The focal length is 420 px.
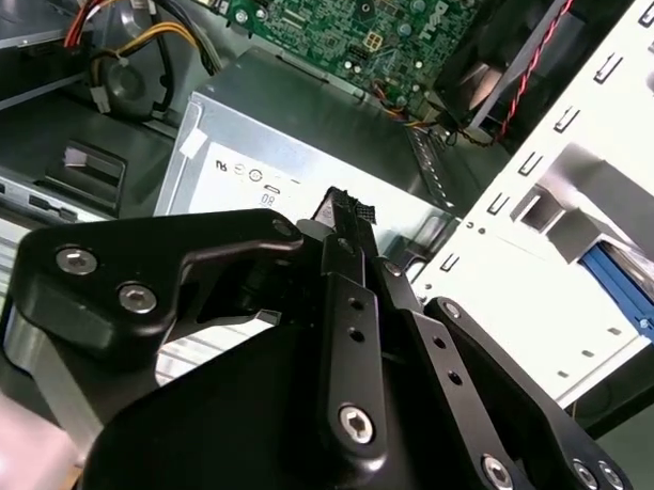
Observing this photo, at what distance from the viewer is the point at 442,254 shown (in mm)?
211

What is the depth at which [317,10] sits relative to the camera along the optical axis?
11.50 inches

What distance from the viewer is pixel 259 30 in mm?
301

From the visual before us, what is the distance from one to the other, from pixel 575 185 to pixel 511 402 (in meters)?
0.333

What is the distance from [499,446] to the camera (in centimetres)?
7.1

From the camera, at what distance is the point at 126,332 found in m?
0.065

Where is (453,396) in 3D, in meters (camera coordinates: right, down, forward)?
(0.023, 0.028, 0.078)

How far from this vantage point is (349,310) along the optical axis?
0.295 ft

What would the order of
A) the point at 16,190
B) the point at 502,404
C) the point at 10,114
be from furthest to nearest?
the point at 10,114 > the point at 16,190 > the point at 502,404

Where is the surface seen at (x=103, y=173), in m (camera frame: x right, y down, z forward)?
(-0.115, -0.037, 0.214)

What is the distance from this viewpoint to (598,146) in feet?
1.143

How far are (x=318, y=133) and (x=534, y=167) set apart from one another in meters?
0.104

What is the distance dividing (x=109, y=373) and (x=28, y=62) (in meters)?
0.265

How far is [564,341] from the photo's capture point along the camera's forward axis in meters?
0.475

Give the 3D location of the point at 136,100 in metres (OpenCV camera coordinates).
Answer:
(-0.153, -0.116, 0.336)

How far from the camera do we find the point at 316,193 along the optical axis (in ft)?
0.697

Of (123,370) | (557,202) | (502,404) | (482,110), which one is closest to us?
(123,370)

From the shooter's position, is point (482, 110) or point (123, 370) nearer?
point (123, 370)

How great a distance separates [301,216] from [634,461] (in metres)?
2.165

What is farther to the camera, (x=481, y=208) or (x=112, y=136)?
(x=112, y=136)

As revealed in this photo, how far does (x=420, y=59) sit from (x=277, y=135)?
0.532 ft

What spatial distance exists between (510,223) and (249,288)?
13.60 inches

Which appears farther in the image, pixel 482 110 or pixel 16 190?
pixel 16 190
